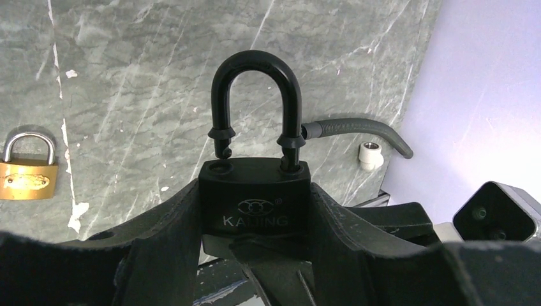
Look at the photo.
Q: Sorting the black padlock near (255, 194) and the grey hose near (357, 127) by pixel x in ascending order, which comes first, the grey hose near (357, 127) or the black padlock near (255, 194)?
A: the black padlock
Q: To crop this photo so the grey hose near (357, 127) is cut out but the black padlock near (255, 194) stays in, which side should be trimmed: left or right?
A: right
